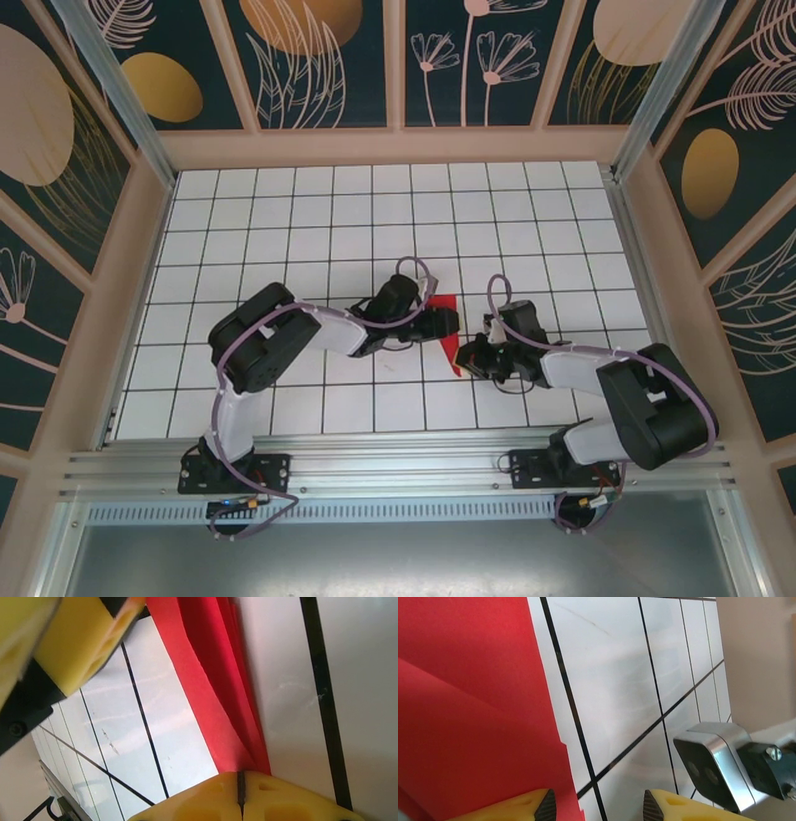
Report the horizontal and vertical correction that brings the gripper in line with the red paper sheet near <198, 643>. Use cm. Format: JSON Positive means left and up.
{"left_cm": 1.2, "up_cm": 4.3}
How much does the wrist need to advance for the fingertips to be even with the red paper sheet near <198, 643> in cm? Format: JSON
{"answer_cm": 1.0}
